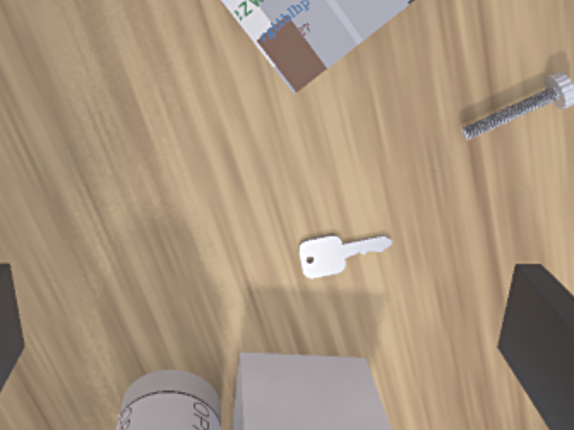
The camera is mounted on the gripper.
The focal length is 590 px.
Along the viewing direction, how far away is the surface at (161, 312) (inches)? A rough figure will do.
about 11 inches
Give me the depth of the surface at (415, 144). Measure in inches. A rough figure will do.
about 10 inches
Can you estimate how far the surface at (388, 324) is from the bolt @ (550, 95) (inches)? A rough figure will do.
about 5 inches
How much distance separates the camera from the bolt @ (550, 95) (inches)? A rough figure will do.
about 9 inches
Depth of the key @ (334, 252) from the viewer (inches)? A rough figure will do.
about 10 inches
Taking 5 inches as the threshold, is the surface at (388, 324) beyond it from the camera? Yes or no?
yes
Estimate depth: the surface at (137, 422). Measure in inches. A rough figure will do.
about 10 inches
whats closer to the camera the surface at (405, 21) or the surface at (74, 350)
the surface at (405, 21)
